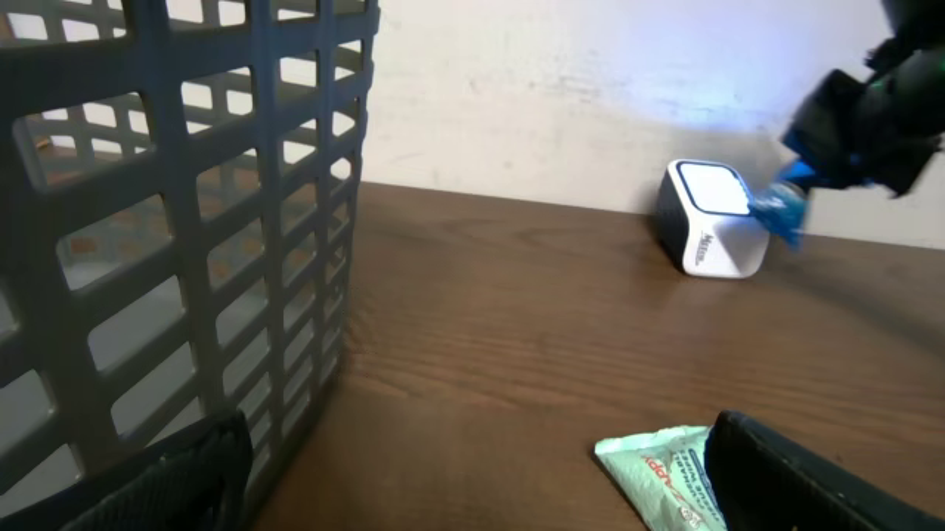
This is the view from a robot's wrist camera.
Would the gripper still be short of the white barcode scanner seen at column 713, row 238 after advancing 30 inches in the direction it points? (Y/N) N
Say the move that gets the fingers lined up with the green packet seen at column 654, row 462. Give it in inches. Correction is 4.0 inches to the right and 5.7 inches down.
teleop check: sideways distance from claw to the white barcode scanner seen at column 713, row 238, in inches? My estimate is 9.3 inches to the right.
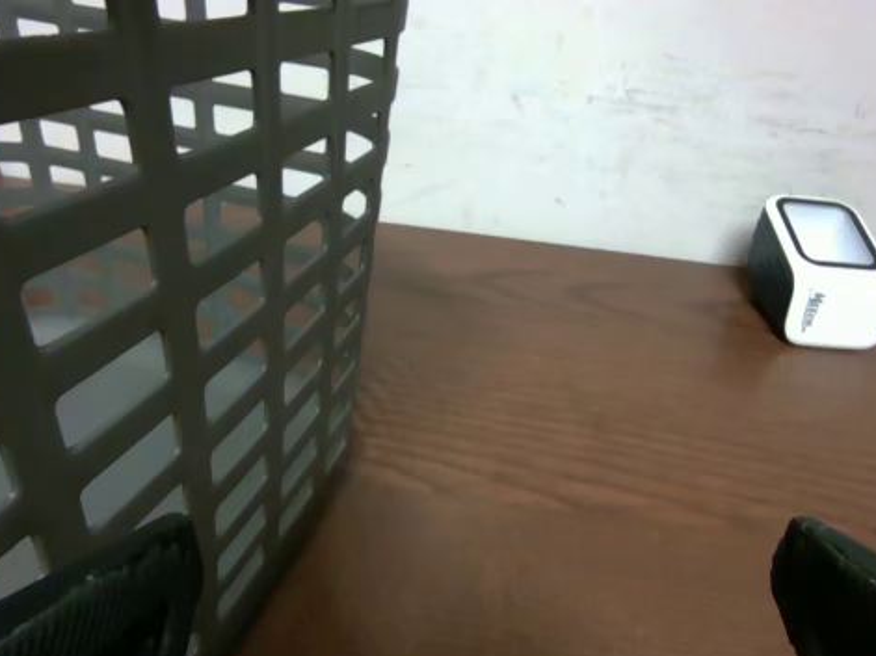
Would the gripper still be short of the white barcode scanner seen at column 824, row 288 after advancing 20 inches in the direction it points? (Y/N) N
teleop check: sideways distance from claw to the white barcode scanner seen at column 824, row 288, in inches? My estimate is 10.2 inches to the right.
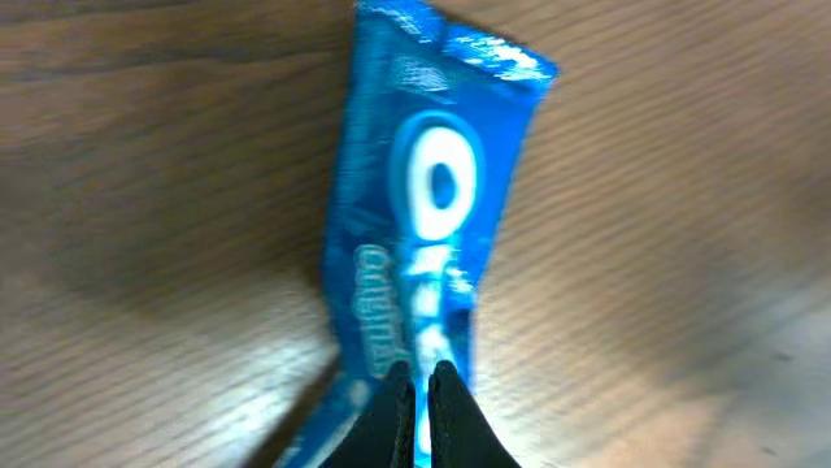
Would the gripper still be short of the blue packet seen at column 448, row 86 after advancing 2.7 inches in the direction it points? (Y/N) N
teleop check: sideways distance from claw to the blue packet seen at column 448, row 86, in inches? My estimate is 0.3 inches to the right.
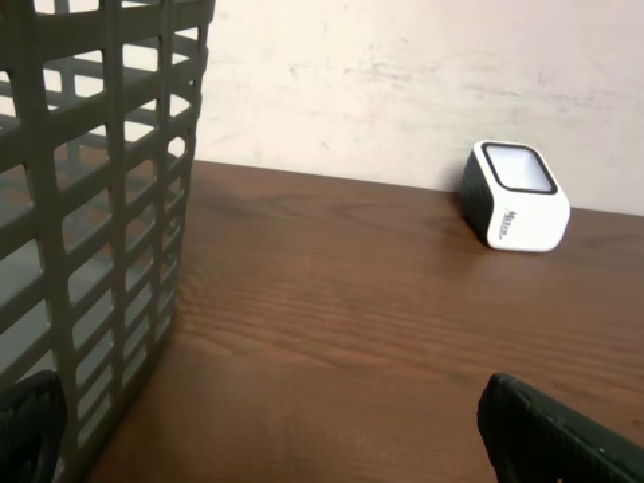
Would the gripper still be short of the white barcode scanner seen at column 515, row 207 after advancing 9 inches in the direction it points? (Y/N) Y
teleop check: sideways distance from claw to the white barcode scanner seen at column 515, row 207, in inches? My estimate is 10.2 inches to the right.
